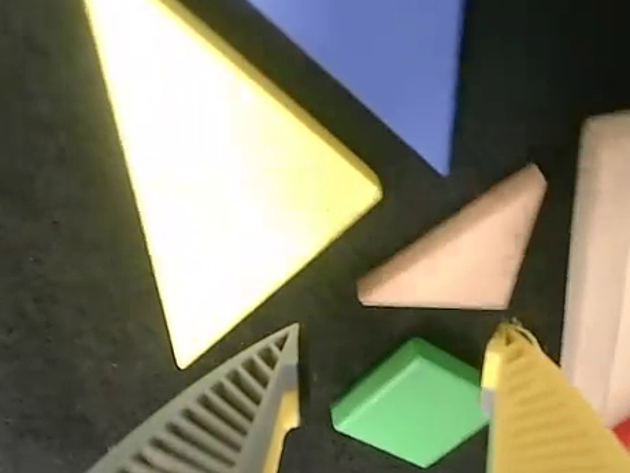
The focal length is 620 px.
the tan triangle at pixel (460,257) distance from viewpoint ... 0.134 m
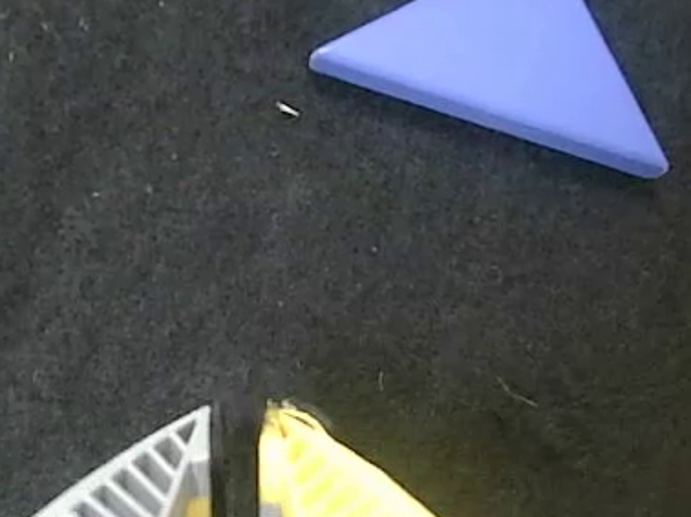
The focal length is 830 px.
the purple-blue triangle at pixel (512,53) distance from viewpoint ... 0.150 m
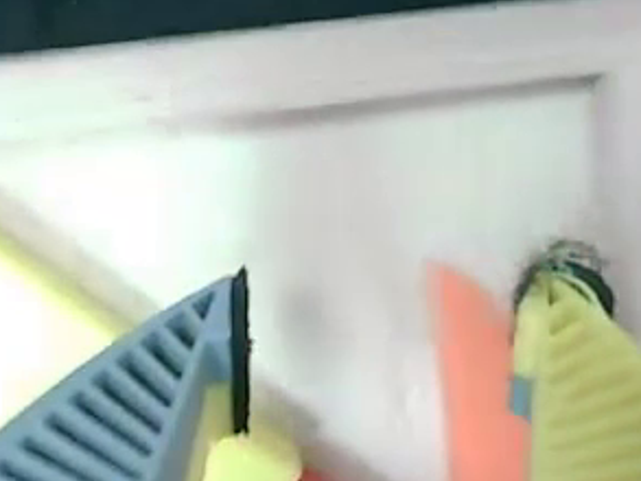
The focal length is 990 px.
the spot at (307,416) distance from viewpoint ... 0.140 m
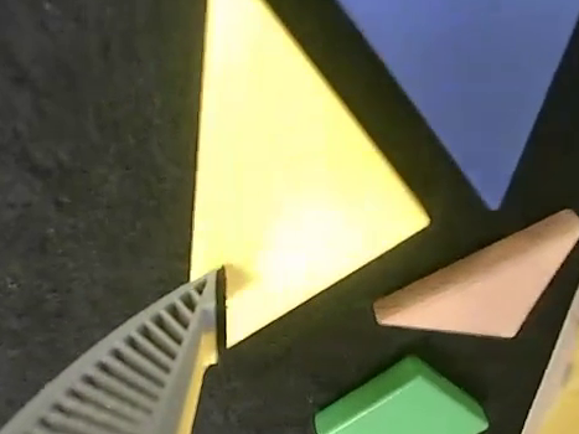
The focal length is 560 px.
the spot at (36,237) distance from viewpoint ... 0.115 m
